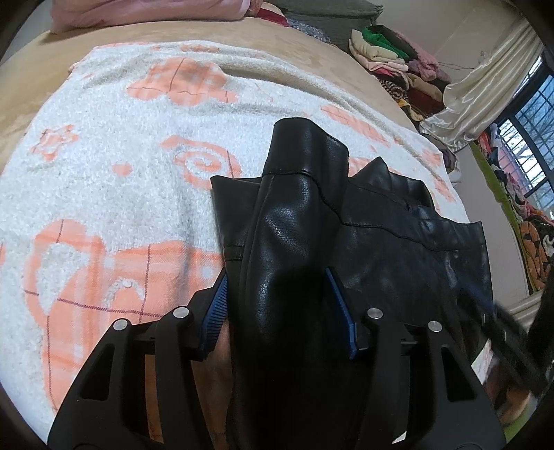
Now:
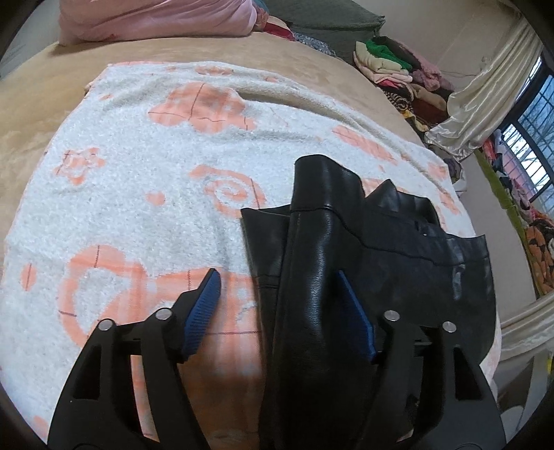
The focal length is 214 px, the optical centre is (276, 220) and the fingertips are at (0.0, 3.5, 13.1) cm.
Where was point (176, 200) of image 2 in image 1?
[143, 170]
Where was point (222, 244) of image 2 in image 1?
[186, 216]
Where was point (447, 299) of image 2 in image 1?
[441, 286]
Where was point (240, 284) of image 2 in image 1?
[206, 261]
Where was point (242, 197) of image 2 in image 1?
[215, 167]
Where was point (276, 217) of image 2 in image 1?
[247, 184]
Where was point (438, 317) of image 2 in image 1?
[430, 306]
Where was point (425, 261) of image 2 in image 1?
[415, 244]
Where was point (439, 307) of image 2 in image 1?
[432, 294]
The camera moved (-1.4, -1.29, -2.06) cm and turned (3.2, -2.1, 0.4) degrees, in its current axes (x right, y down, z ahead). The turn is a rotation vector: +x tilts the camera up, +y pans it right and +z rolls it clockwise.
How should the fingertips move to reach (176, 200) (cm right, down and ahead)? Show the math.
In image 1: (143, 170)
Lens distortion: too large to triangulate
Depth ~ 16.4 cm
Right of the camera ~ -8.3 cm
Down from the camera ~ -1.7 cm
From the fingertips = (right, down, depth) - fingertips = (-8.3, -1.7, 16.4) - (0.0, 3.5, 13.1) = (-8.3, -5.2, 3.3) cm
If I closed now, would that point be between the fingertips? no
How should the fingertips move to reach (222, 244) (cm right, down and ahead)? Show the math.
In image 1: (186, 216)
Lens distortion: too large to triangulate
Depth ~ 16.1 cm
Right of the camera ~ -4.2 cm
Down from the camera ~ 1.9 cm
From the fingertips = (right, down, depth) - fingertips = (-4.2, 1.9, 16.1) - (0.0, 3.5, 13.1) = (-4.2, -1.6, 3.0) cm
If I closed now, would that point be between the fingertips? no
